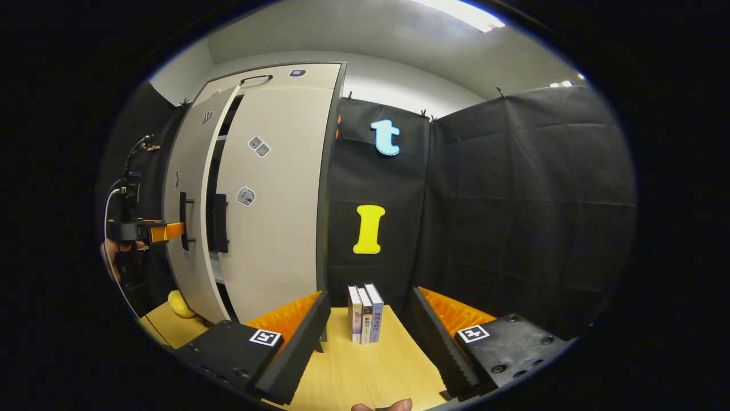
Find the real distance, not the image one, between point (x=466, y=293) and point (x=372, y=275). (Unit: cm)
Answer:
58.2 cm
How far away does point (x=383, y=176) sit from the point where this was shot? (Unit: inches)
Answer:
42.4 in
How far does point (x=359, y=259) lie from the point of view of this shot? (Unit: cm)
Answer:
103.8 cm
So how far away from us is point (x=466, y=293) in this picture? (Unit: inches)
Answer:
29.9 in
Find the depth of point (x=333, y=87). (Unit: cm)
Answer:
38.9 cm
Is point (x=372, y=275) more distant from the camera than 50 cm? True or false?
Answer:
true
